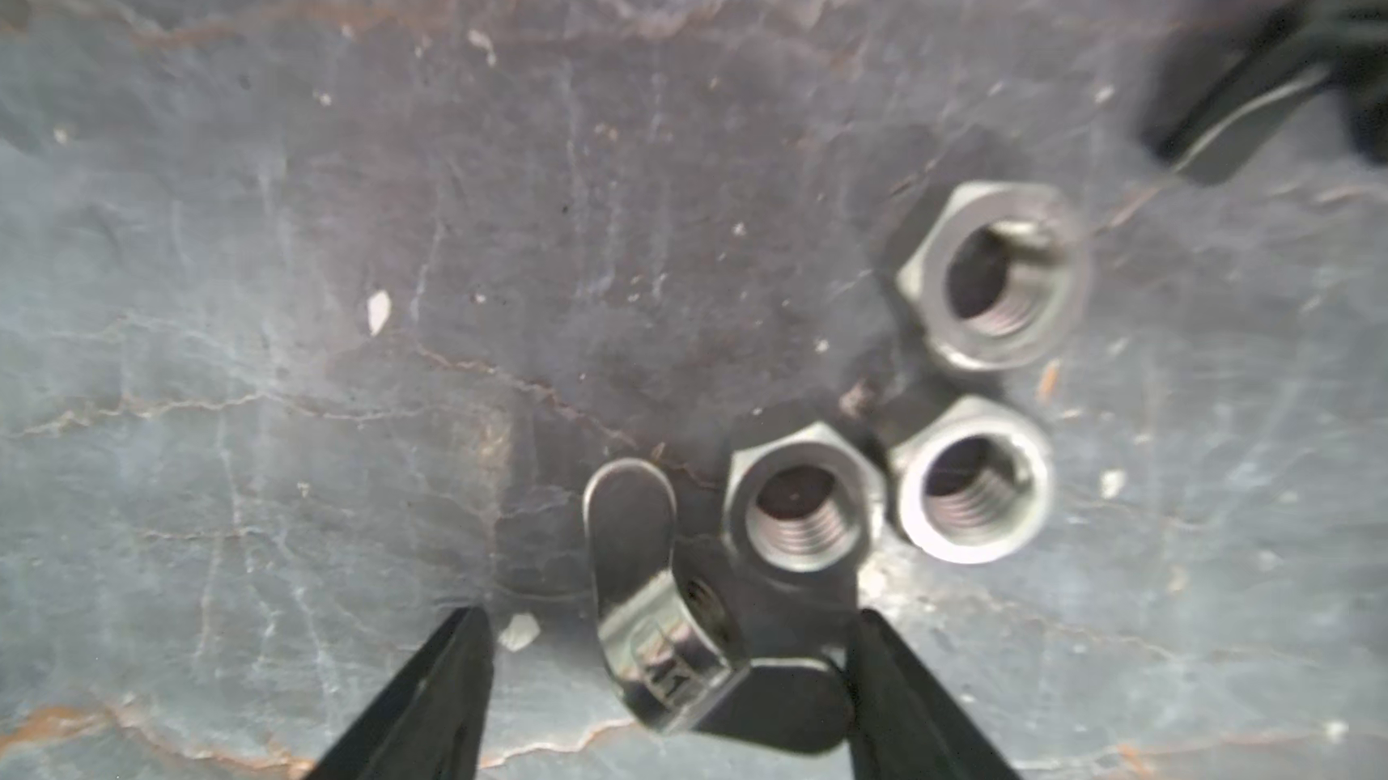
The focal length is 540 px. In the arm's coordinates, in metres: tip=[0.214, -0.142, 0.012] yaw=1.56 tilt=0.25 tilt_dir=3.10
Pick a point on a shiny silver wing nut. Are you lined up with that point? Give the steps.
Shiny silver wing nut: at (663, 646)
Going straight down, the gripper lands at: (657, 643)
Gap right in the picture ≈ 0.001 m
Gap up in the picture ≈ 0.007 m
Picture right, in the arm's axes = (cos(yaw), sin(yaw)) = (cos(1.56), sin(1.56)) = (0.011, 1.000)
Picture up, in the arm's axes = (-sin(yaw), cos(yaw)) = (-1.000, 0.011)
Move = gap right × picture right + gap up × picture up = 0.001 × (0.011, 1.000) + 0.007 × (-1.000, 0.011) = (-0.007, 0.001) m
New position = tip + move = (0.214, -0.142) + (-0.007, 0.001) = (0.207, -0.141) m
Distance to move = √((-0.007)² + 0.001²) = 0.007 m
Lined up (within 0.02 m)? 0.007 < 0.02, so yes
